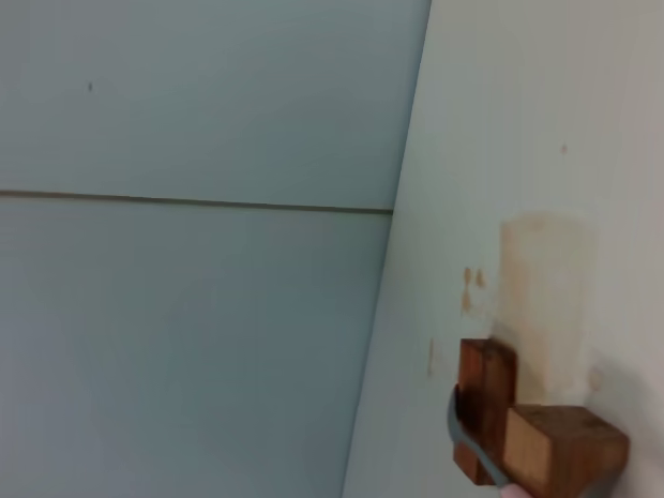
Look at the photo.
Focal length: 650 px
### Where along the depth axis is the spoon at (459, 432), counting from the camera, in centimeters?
Approximately 29.0 centimeters.

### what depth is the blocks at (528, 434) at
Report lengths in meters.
Its depth is about 0.225 meters.

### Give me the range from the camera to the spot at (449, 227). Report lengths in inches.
The camera is 15.4 inches from the spot at (449, 227).

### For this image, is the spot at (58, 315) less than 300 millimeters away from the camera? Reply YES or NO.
NO

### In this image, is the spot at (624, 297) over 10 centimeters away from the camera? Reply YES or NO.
YES

